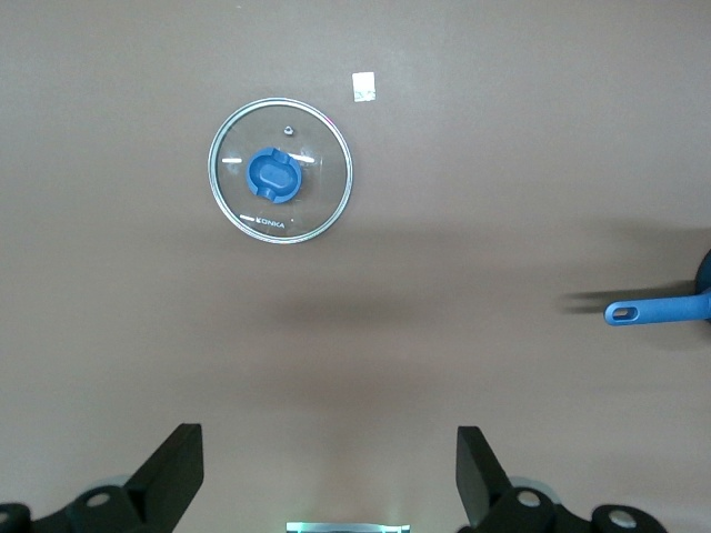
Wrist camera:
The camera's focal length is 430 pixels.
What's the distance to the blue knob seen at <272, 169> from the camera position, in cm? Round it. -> About 48cm
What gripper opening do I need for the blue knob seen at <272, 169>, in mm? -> About 60mm
